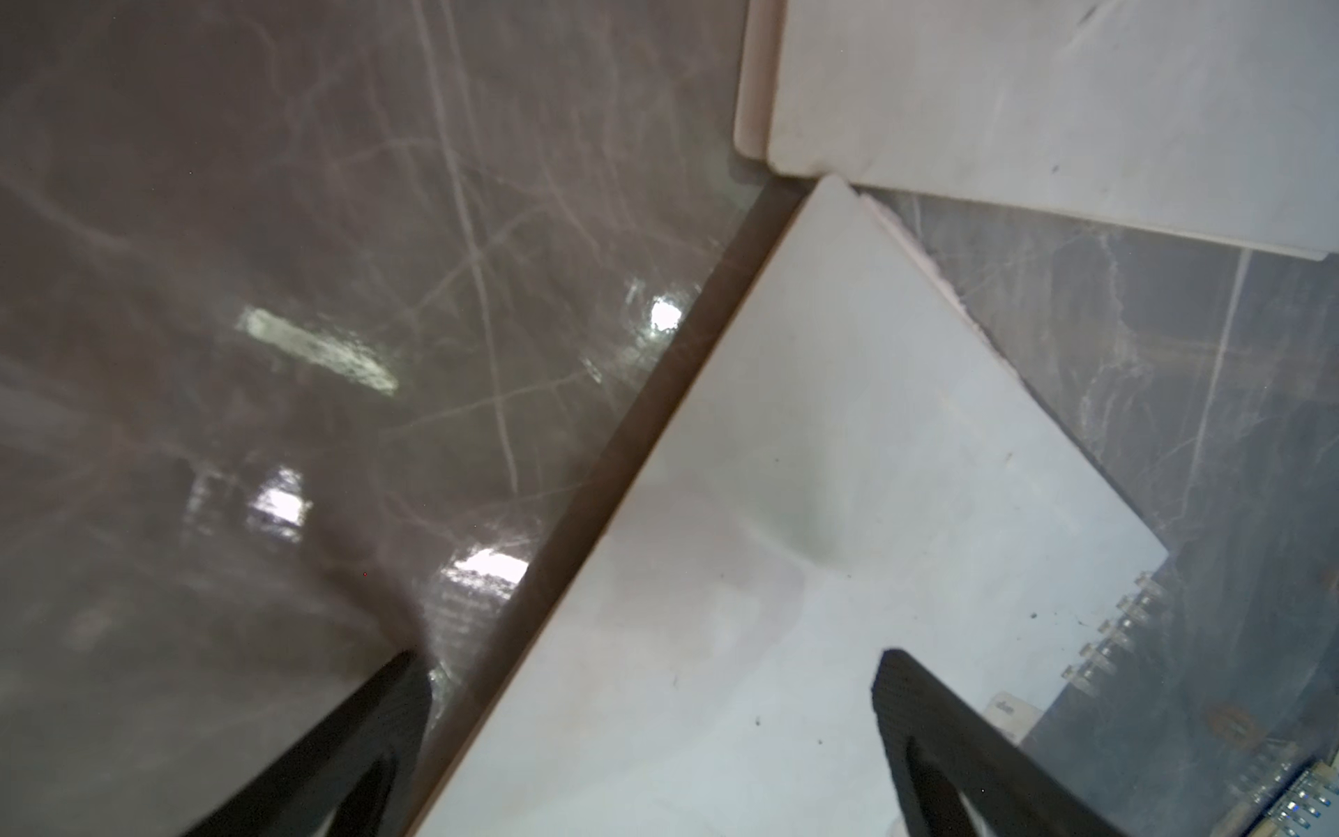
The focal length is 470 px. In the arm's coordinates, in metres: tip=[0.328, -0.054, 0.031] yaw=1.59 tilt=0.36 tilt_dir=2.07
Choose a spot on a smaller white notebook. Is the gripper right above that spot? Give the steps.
Smaller white notebook: at (862, 503)
Spot straight below the gripper: (640, 638)
Error right in the image ≈ 0.057 m
Error up in the image ≈ 0.021 m
Image right, in the arm's axes = (cos(yaw), sin(yaw)) = (cos(1.59), sin(1.59)) = (-0.019, 1.000)
Image up, in the arm's axes = (-sin(yaw), cos(yaw)) = (-1.000, -0.019)
Move = error right × image right + error up × image up = 0.057 × (-0.019, 1.000) + 0.021 × (-1.000, -0.019) = (-0.022, 0.057) m
New position = tip + move = (0.328, -0.054) + (-0.022, 0.057) = (0.306, 0.003) m
Distance to move = √((-0.022)² + 0.057²) = 0.061 m
Lined up (within 0.02 m)? 0.061 ≥ 0.02, so no
